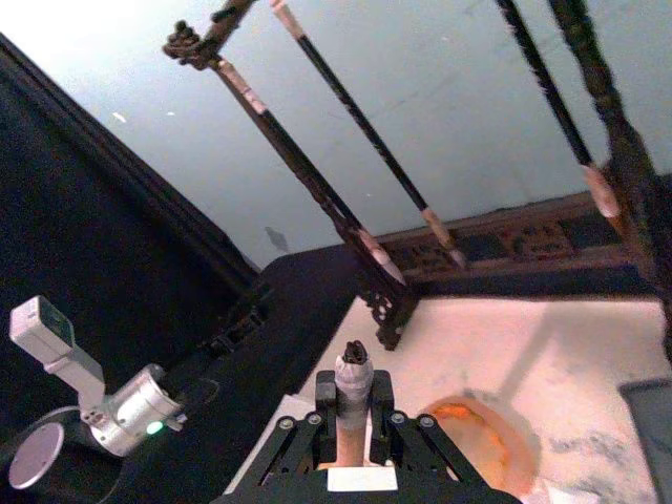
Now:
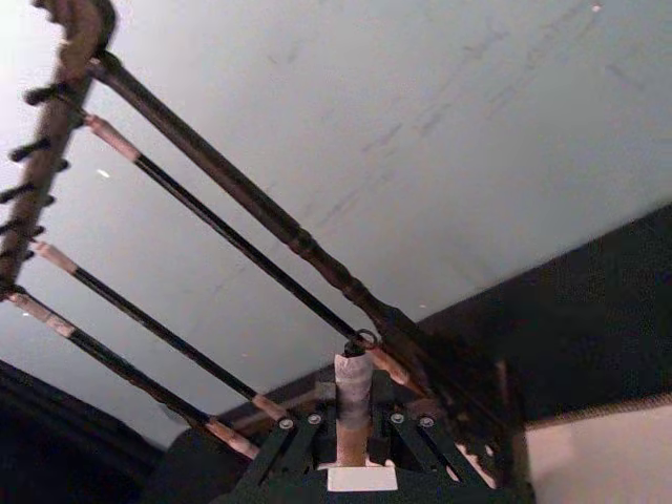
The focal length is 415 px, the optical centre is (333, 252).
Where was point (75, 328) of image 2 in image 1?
[266, 107]
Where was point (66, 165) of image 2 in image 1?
out of view
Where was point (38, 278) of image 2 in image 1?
[190, 79]
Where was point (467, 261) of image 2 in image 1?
[669, 133]
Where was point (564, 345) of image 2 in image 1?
out of view
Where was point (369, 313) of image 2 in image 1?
[611, 130]
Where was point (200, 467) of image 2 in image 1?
[301, 286]
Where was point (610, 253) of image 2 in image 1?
out of view
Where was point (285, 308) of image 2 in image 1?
[430, 152]
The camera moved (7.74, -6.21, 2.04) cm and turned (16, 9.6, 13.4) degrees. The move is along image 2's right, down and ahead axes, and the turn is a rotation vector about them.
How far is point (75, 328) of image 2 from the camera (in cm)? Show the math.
Match in image 1: (266, 107)
Lens distortion: small
Without the rotation = (266, 107) rotated by (-16, -9.6, -13.4) degrees = (179, 251)
Shift in x = 179 - 75 = 104 px
Pixels from centre = 179 - 333 = -154 px
Depth = (focal length * move right - pixels from centre * move ahead) / shift = (415 * 7.74 - (-154) * 2.04) / 104 = (3212.1 - (-314.16)) / 104 = 3526.26 / 104 = 33.9 cm
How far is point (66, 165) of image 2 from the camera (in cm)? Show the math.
Match in image 1: out of view, so can't triangulate
Depth ≈ 25.2 cm
